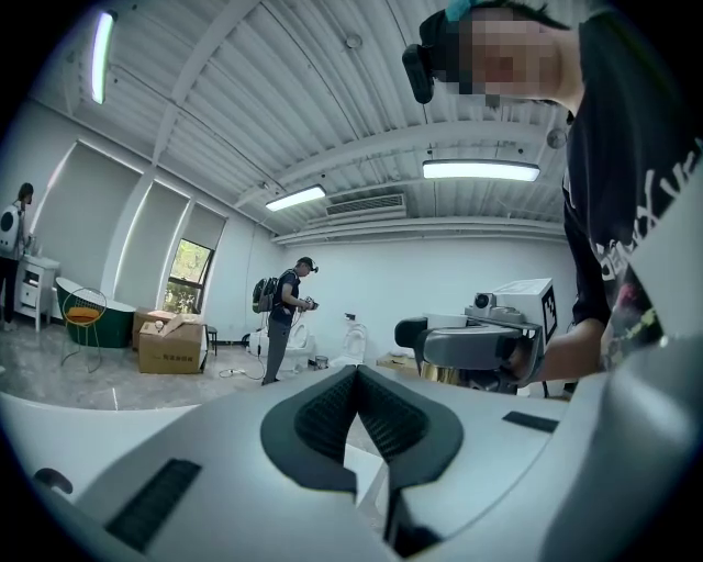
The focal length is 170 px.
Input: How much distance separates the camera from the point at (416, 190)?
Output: Around 2.21 m.
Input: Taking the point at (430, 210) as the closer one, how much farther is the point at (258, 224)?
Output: Around 1.11 m, I think.
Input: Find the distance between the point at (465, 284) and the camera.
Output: The camera is 2.40 m from the point at (465, 284).
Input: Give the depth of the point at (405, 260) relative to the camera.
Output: It's 2.89 m away.
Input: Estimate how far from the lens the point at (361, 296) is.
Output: 3.07 m.
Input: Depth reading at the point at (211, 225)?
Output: About 2.78 m.
